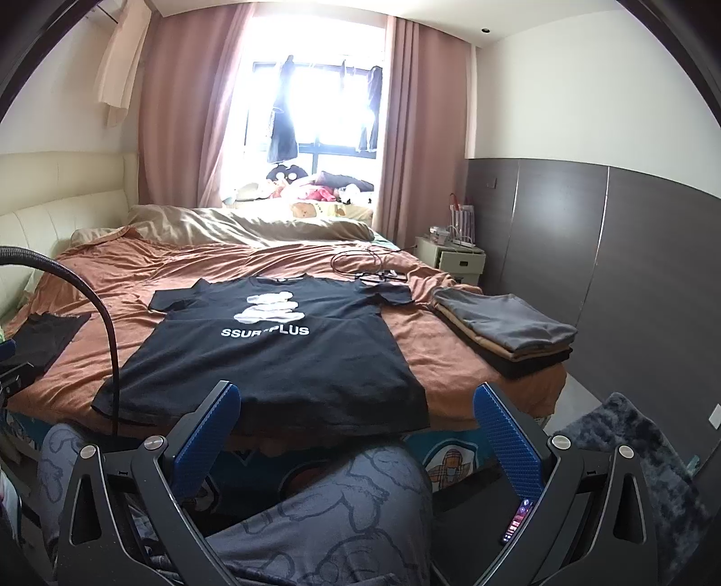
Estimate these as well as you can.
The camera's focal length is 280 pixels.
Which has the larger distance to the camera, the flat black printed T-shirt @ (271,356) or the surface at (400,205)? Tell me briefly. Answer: The surface at (400,205) sits farther back.
